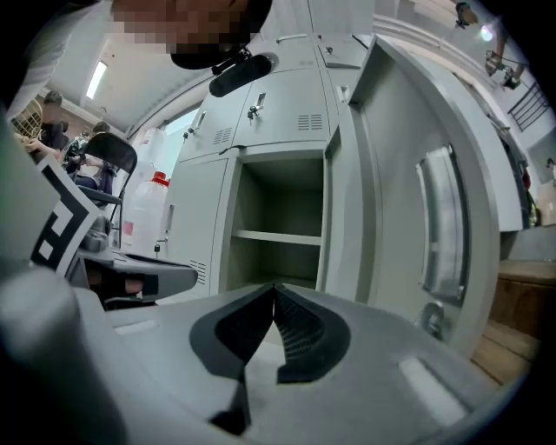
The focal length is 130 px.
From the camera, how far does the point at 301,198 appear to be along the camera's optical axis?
25.94 inches

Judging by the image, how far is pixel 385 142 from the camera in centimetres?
10.1

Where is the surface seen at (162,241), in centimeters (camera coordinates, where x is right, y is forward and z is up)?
(-39.4, 36.8, -7.4)

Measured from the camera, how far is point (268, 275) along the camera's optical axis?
0.639m

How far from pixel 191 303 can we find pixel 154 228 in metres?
0.597

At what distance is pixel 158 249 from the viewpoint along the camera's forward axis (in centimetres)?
35.4

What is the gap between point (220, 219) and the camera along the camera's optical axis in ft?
1.092

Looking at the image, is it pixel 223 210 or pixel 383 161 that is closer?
pixel 383 161

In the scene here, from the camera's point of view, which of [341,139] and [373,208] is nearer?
[373,208]

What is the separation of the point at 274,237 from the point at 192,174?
35.5cm

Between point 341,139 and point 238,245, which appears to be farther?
point 238,245

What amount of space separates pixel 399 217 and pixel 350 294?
0.318 feet

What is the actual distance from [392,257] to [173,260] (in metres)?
0.535

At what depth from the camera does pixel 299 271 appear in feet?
2.046

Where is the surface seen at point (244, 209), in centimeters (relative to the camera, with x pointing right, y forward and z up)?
(-10.8, 43.5, 3.3)

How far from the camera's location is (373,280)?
0.111 m

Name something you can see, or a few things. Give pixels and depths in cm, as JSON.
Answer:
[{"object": "locker door", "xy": [392, 174], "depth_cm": 9.7}]

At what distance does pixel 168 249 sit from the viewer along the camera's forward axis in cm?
37.5
